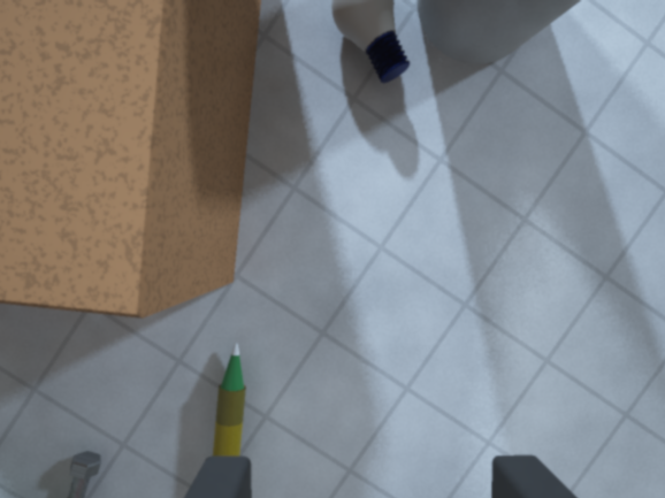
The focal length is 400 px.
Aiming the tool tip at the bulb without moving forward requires 0.6 centimeters right and 12.8 centimeters up.
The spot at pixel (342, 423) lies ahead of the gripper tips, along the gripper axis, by 6.8 centimeters.
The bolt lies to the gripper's left.
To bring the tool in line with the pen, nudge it left.
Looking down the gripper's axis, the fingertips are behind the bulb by 5.3 centimeters.
